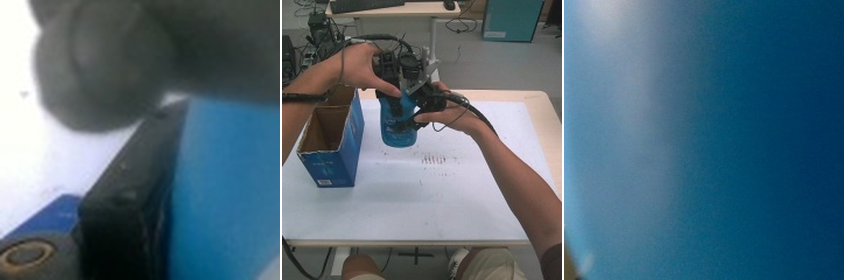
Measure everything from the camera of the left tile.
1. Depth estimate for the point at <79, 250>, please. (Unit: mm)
78 millimetres.
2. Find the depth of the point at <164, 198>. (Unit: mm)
84 millimetres.
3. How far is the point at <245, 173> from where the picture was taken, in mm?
72 millimetres.
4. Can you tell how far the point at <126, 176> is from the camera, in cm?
8.6 centimetres.
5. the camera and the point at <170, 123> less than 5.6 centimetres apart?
Nope.
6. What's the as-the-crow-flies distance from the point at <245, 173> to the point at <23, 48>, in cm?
31.9 centimetres.
